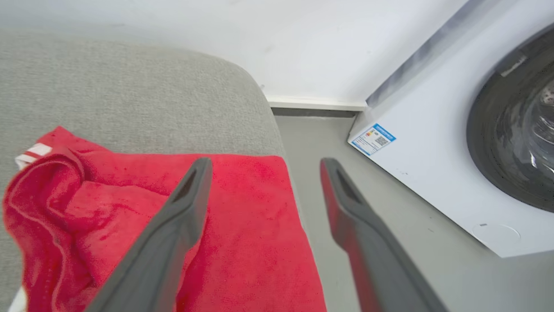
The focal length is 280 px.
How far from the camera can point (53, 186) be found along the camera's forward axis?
0.15 meters

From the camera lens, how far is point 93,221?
14.6 cm

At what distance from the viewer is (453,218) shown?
102.3cm

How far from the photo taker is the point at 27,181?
0.14 metres

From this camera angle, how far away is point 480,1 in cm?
54.2

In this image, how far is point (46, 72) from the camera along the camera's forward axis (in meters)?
0.23

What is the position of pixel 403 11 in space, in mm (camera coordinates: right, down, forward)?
(247, -283, 538)

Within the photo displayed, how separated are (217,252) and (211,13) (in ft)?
1.31

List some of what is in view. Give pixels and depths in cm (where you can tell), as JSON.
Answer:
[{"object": "white washing machine", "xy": [439, 135]}, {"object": "garment", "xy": [248, 254], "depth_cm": 19.5}]

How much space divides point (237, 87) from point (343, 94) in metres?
0.47

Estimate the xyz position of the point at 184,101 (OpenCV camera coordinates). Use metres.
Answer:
(-0.097, -0.057, 0.279)

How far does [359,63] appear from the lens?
642mm

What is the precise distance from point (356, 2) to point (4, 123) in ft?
1.72

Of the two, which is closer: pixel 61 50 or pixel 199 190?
pixel 199 190

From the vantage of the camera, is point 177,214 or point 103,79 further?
point 103,79

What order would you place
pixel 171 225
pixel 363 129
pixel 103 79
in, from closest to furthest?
pixel 171 225, pixel 103 79, pixel 363 129

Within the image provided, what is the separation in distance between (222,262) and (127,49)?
0.818 feet

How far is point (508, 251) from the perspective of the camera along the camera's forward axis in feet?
3.40
